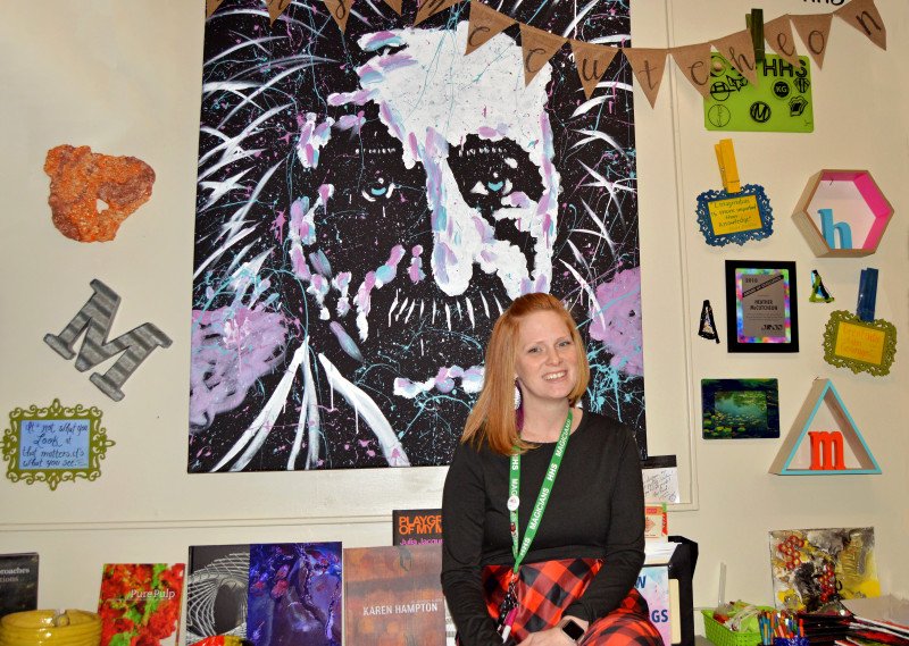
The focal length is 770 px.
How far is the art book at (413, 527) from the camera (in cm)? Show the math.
Edges: (392, 526), (441, 526)
Real size ≈ 15.0 cm
Apparent size = 441 − 392 = 49 px
Depth = focal length × real size / apparent size = 770 × 15.0 / 49 = 235.7 cm
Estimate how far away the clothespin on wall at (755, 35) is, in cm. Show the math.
Edges: (754, 8), (758, 63)
Real size ≈ 18.5 cm
Apparent size = √((758 − 754)² + (63 − 8)²) = 55 px
Depth = focal length × real size / apparent size = 770 × 18.5 / 55 = 259.0 cm
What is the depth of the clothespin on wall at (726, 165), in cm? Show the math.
Edges: (722, 139), (732, 193)
Real size ≈ 18.3 cm
Apparent size = √((732 − 722)² + (193 − 139)²) = 55 px
Depth = focal length × real size / apparent size = 770 × 18.3 / 55 = 256.2 cm
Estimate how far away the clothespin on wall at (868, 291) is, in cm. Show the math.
Edges: (869, 267), (864, 321)
Real size ≈ 18.1 cm
Apparent size = √((869 − 864)² + (321 − 267)²) = 54 px
Depth = focal length × real size / apparent size = 770 × 18.1 / 54 = 258.1 cm
